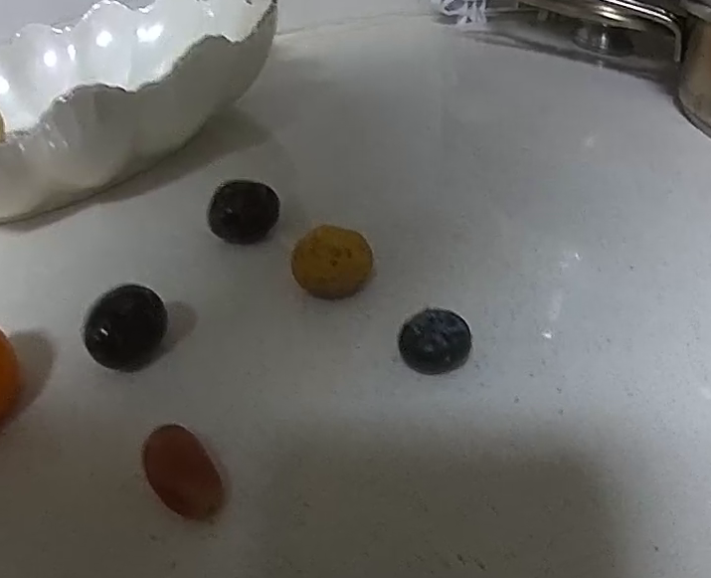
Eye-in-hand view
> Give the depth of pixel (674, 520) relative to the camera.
Estimated at 14.1 centimeters.
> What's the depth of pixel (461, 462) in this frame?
Roughly 16.0 centimeters from the viewpoint.
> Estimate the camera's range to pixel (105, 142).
Its depth is about 25.8 centimeters.
